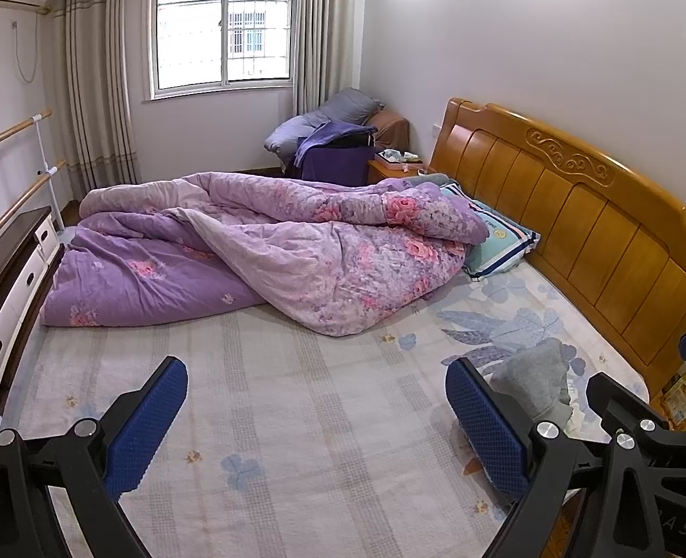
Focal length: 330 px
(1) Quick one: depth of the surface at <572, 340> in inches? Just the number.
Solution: 37.7
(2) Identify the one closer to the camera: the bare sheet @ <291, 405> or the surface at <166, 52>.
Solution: bare sheet @ <291, 405>
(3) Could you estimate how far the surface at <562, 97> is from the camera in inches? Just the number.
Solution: 41.7
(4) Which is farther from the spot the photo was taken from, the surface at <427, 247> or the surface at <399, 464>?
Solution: surface at <427, 247>
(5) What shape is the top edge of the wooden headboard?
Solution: The top edge of the headboard is gently curved.
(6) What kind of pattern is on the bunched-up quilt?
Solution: Pink flowers
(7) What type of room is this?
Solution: Bedroom
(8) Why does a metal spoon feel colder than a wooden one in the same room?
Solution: Metal conducts heat away from your hand faster than wood does.
